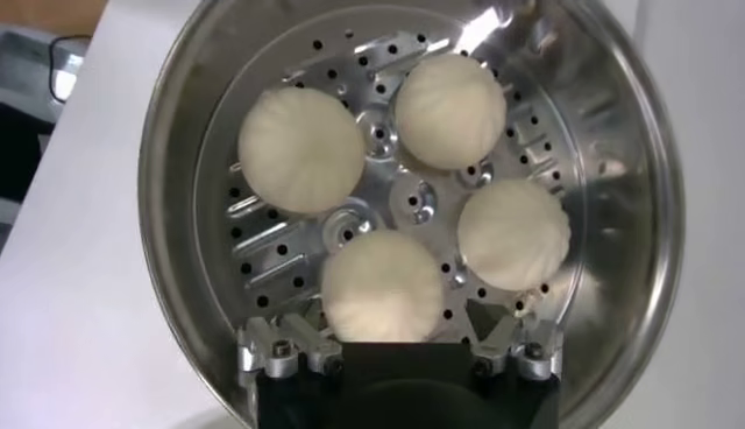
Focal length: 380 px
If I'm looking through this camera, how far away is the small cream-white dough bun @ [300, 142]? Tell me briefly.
I'd estimate 204mm.
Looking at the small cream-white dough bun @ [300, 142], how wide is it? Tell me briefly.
About 70mm, judging by the image.
